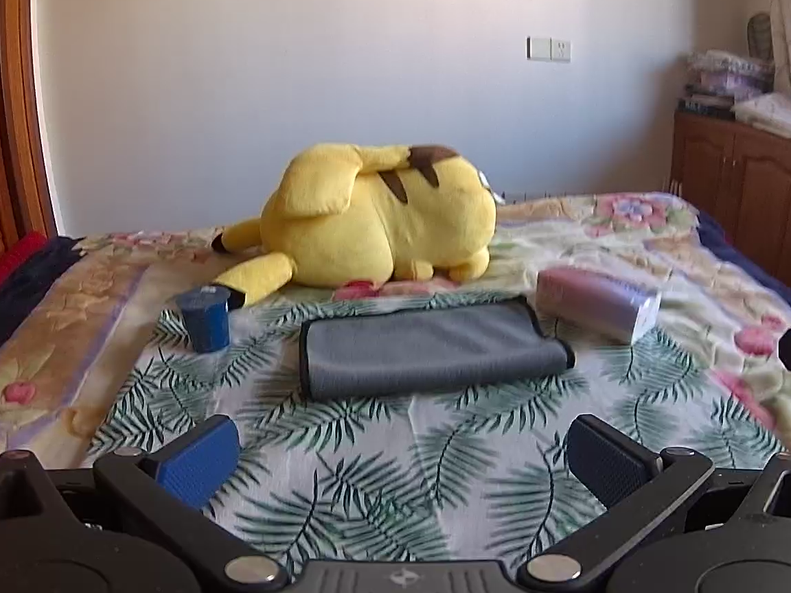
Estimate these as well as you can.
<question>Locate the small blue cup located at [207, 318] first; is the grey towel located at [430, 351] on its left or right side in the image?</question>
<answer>right</answer>
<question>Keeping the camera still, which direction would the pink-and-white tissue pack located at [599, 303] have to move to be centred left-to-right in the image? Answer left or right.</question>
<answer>left</answer>
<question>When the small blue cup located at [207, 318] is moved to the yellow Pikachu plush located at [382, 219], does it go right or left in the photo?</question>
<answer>right</answer>
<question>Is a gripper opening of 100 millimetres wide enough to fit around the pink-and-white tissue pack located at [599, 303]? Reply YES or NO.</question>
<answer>YES</answer>
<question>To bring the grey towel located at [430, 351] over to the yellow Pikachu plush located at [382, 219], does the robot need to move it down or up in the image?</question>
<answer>up</answer>
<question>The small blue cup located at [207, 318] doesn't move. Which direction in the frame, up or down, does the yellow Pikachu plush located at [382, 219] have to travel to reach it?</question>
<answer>down</answer>
